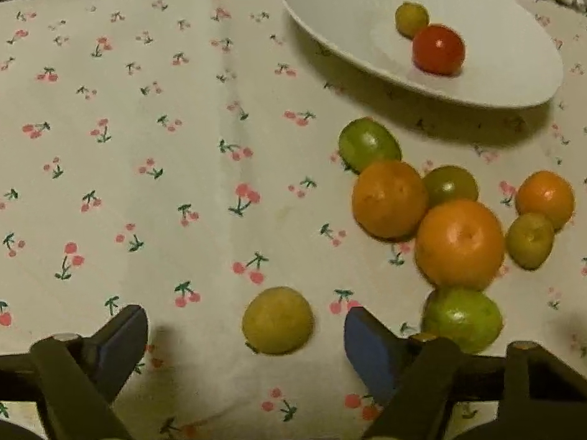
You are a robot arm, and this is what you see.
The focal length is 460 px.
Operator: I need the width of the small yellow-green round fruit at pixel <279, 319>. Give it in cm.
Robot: I'd estimate 2.8 centimetres.
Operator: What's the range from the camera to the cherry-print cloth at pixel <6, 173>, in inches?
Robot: About 8.9 inches.
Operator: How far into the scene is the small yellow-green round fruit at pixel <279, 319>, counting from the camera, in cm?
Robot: 17.0 centimetres, roughly.
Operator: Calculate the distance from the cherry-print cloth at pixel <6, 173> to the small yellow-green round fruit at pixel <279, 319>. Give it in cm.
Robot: I get 16.3 centimetres.
